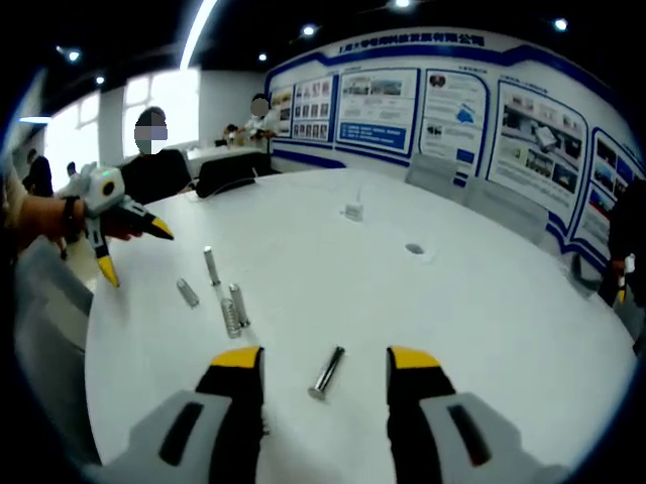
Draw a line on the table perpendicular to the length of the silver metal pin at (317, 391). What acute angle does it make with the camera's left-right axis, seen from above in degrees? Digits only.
20

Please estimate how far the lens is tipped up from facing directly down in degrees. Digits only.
60

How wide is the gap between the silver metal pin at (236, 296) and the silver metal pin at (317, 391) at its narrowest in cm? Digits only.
9.8

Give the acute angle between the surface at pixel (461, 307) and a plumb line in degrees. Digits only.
90

